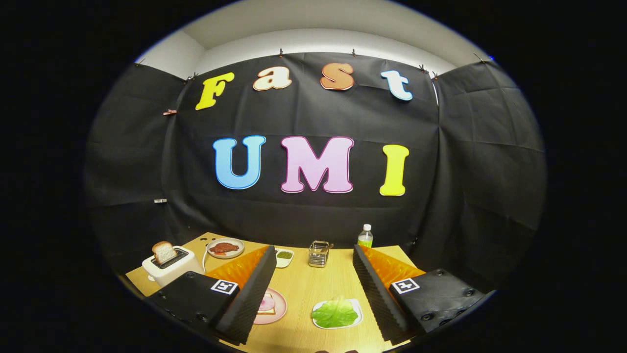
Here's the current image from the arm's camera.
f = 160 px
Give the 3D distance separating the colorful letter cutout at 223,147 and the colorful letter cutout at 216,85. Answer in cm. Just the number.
60.2
